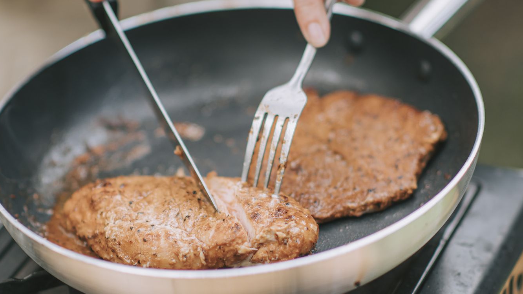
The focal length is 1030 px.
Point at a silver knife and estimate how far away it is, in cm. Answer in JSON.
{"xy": [120, 33], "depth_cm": 55.0}
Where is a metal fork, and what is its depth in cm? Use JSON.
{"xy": [280, 120], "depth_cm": 54.8}
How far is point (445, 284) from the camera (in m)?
0.504
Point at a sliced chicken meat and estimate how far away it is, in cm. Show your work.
Pixel: (188, 223)
Opposite edges: (63, 213), (315, 231)
Size in the image = √((315 - 63)² + (231 - 213)²) = 253 px
Physical size ≈ 12.1 cm
Depth = focal length × physical size / size in the image = 1030 × 12.1 / 253 = 49.3 cm
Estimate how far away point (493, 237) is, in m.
0.532
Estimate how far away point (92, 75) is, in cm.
64.1
